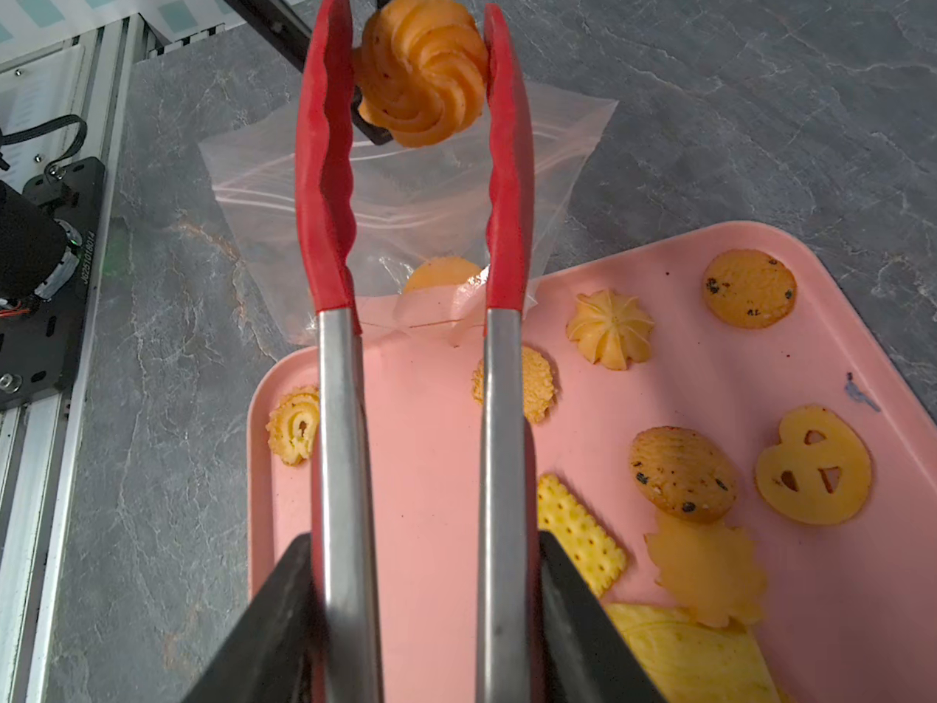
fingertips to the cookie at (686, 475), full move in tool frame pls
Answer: Right 11 centimeters, then down 7 centimeters, then forward 10 centimeters.
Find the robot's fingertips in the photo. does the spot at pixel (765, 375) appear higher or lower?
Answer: Higher.
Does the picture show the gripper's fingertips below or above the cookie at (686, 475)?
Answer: Below.
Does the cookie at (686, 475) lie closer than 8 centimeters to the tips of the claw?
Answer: No.
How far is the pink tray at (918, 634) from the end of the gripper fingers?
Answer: 22 centimeters.
